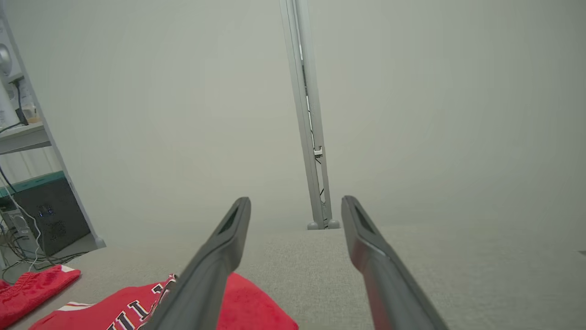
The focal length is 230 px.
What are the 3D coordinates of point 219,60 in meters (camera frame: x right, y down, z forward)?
(-0.219, -0.319, 0.692)

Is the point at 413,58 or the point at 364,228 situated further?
the point at 413,58

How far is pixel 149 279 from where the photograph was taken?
39.1 cm

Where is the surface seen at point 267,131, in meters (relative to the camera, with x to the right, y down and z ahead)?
(-0.077, -0.105, 0.728)

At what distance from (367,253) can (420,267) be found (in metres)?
0.317

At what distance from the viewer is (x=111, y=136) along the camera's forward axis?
0.818 metres

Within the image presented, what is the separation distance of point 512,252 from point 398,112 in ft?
1.424

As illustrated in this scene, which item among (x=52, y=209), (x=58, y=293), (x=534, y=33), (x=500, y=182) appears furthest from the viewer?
(x=52, y=209)

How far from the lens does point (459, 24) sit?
565 millimetres

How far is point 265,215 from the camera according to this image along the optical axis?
80.6 centimetres

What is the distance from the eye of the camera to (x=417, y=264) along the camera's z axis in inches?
12.98

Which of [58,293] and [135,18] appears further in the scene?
[135,18]

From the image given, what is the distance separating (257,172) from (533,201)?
85.1 cm

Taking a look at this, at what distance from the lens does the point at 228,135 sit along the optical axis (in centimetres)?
75.0

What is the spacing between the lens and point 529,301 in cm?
24.2

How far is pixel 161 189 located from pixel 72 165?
405 millimetres

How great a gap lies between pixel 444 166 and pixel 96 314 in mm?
834

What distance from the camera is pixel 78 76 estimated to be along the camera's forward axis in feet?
2.540

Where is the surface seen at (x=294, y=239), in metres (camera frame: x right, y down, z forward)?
(0.007, 0.154, 0.460)

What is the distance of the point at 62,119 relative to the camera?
0.829m

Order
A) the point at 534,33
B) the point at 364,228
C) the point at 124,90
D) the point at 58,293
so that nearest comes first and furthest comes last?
the point at 364,228 → the point at 58,293 → the point at 534,33 → the point at 124,90

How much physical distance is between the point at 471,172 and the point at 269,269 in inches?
25.80
